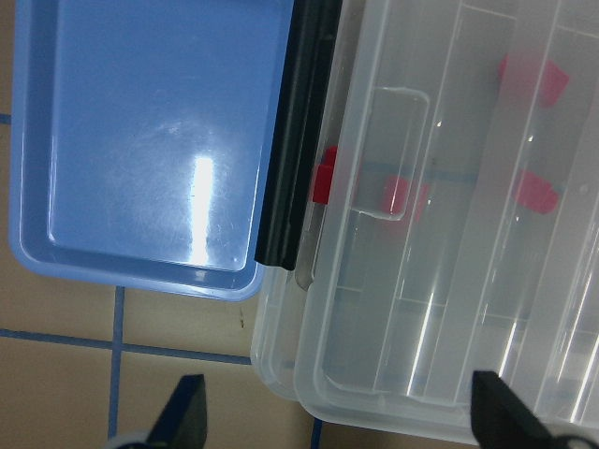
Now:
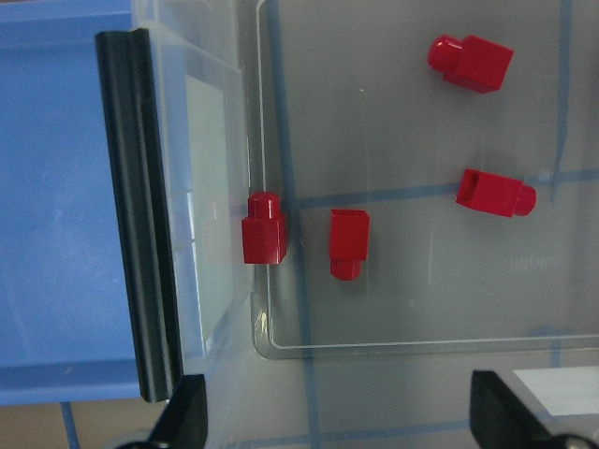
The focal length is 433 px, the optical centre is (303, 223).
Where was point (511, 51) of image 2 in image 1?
[567, 78]
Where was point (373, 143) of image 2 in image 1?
[436, 128]
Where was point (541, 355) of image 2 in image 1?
[528, 338]
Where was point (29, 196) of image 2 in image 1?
[138, 107]
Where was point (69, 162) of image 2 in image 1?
[180, 85]
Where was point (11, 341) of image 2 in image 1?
[88, 228]
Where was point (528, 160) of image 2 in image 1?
[556, 171]
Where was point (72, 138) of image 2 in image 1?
[188, 66]
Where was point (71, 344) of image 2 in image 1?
[139, 242]
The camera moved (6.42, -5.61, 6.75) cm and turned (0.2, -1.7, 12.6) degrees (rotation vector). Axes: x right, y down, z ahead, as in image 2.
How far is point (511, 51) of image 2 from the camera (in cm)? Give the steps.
Match in image 1: (567, 78)
Lens distortion: small
Corrected for the turn = (567, 78) rotated by (-0.2, 1.7, -12.6) degrees = (546, 21)
Shift in x = 546 - 511 = 35 px
Pixels from centre = 546 - 303 = 243 px
Depth = (focal length × move right - pixels from centre × move ahead) / shift = (433 × 6.42 - 243 × 6.75) / 35 = (2779.86 - 1640.25) / 35 = 1139.61 / 35 = 32.6 cm
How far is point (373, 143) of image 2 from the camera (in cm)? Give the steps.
Match in image 1: (436, 128)
Lens distortion: small
Corrected for the turn = (436, 128) rotated by (-0.2, 1.7, -12.6) degrees = (426, 100)
Shift in x = 426 - 373 = 53 px
Pixels from centre = 426 - 303 = 123 px
Depth = (focal length × move right - pixels from centre × move ahead) / shift = (433 × 6.42 - 123 × 6.75) / 53 = (2779.86 - 830.25) / 53 = 1949.61 / 53 = 36.8 cm
